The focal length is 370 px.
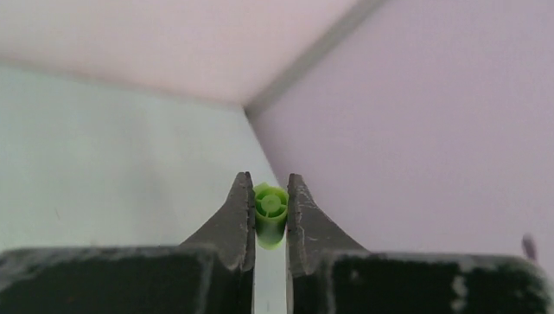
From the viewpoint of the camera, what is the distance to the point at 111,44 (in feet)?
1.865

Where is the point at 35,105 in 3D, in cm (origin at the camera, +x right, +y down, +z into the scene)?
(-33.6, -7.1, 51.2)

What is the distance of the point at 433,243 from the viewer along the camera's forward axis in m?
0.695

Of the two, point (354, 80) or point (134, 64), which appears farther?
point (354, 80)

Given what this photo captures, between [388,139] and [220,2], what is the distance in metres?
0.413

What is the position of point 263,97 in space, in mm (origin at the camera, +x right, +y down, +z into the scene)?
(-34, -147, 905)

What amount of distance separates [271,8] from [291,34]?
0.103m

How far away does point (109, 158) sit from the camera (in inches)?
21.75

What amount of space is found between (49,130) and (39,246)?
169mm

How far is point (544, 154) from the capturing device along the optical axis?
599 mm

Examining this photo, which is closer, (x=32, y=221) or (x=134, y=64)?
(x=32, y=221)

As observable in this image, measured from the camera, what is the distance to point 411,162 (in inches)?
28.34

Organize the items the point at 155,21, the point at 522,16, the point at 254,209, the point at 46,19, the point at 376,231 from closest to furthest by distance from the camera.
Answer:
the point at 254,209
the point at 46,19
the point at 155,21
the point at 522,16
the point at 376,231

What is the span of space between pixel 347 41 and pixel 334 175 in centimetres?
29.3

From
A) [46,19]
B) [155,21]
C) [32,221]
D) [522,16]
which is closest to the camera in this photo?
[32,221]

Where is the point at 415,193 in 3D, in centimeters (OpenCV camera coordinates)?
(26.6, 6.9, 71.5)

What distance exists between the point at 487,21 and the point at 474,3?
4.1cm

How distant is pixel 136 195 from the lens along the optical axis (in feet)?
1.809

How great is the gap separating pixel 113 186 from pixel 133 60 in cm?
22.1

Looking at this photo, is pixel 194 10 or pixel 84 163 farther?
pixel 194 10

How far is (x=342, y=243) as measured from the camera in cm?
8.2

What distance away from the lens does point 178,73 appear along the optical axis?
2.298 ft

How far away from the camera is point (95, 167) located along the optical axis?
52.9cm
